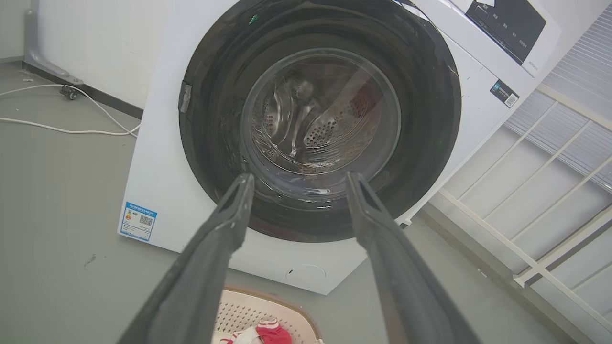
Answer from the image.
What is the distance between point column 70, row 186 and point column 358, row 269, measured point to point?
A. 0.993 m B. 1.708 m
A
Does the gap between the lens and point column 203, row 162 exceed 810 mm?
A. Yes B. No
B
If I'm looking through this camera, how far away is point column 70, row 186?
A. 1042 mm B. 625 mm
B
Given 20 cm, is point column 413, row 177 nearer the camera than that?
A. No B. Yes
A
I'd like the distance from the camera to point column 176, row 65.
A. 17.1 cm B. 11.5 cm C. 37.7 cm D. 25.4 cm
C
